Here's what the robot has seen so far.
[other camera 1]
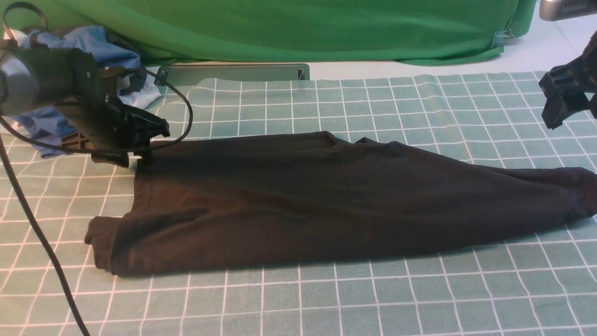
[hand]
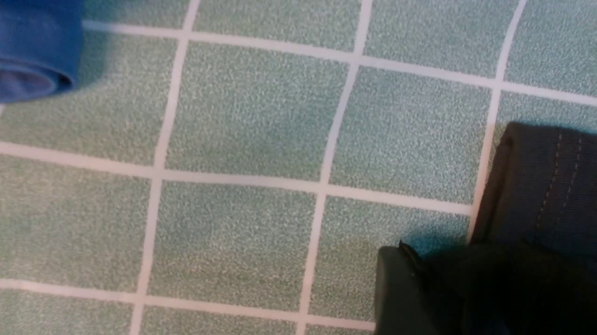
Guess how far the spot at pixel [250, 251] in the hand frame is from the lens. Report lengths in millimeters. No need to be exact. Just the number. 121
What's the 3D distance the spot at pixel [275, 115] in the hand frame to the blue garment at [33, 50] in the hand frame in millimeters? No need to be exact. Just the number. 60
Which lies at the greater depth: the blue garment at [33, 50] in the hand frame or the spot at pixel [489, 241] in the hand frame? spot at pixel [489, 241] in the hand frame
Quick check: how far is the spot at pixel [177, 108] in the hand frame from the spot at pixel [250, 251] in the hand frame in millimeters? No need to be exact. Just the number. 45
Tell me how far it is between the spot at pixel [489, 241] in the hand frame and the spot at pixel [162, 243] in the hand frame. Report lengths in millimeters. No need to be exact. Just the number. 94
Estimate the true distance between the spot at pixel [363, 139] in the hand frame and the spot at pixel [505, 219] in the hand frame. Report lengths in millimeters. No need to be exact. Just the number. 48
